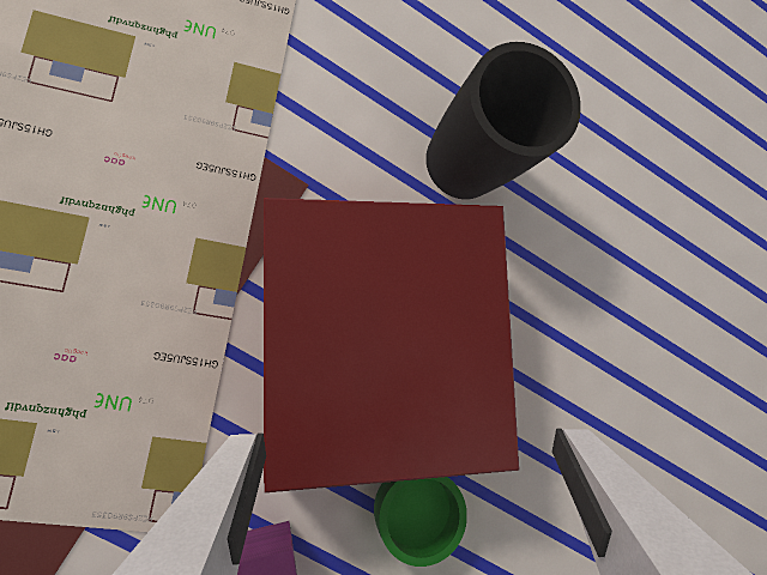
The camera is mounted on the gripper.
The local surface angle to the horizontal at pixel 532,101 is 88 degrees.
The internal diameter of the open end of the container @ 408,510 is 1.4 inches.
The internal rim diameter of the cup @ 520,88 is 1.7 inches.
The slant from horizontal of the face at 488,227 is 0 degrees.
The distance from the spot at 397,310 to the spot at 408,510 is 4.2 inches.
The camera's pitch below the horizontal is 76 degrees.
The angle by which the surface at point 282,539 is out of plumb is 0 degrees.
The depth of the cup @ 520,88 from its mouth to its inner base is 2.8 inches.
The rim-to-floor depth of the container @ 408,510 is 0.5 inches.
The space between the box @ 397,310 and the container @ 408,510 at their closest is 0.2 inches.
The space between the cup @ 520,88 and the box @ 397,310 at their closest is 0.6 inches.
